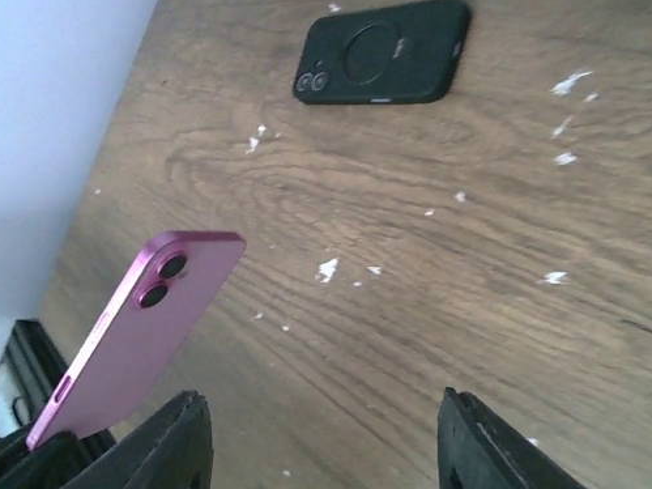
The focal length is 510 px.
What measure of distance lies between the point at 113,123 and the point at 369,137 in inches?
18.66

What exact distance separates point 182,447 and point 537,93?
0.294 m

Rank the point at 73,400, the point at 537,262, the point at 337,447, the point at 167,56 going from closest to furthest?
the point at 73,400, the point at 537,262, the point at 337,447, the point at 167,56

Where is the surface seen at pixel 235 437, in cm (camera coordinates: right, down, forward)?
(-7.1, 15.2, 40.2)

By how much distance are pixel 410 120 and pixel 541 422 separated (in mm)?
210

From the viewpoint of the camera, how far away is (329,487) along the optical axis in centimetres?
33.3

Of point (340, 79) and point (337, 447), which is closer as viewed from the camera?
point (337, 447)

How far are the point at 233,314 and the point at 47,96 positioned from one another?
495 millimetres

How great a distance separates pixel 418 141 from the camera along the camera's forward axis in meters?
0.351

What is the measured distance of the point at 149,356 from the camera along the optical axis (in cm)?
27.3

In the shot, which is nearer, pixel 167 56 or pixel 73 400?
pixel 73 400

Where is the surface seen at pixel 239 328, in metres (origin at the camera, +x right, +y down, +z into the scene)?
(-0.073, 0.071, 0.428)

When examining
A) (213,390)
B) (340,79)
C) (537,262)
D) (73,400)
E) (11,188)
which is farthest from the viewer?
(11,188)

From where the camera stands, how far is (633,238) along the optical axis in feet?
0.823

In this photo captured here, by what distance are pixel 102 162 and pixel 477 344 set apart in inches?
23.42

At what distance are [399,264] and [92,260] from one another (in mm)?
467

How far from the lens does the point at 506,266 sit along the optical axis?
290mm

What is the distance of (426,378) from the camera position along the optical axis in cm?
30.6

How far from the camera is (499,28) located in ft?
1.081

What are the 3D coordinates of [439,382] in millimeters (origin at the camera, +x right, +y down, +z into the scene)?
(66, 81, 300)

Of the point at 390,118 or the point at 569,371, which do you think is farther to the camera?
the point at 390,118

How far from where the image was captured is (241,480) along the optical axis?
38.6 centimetres

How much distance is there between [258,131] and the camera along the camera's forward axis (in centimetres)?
47.7
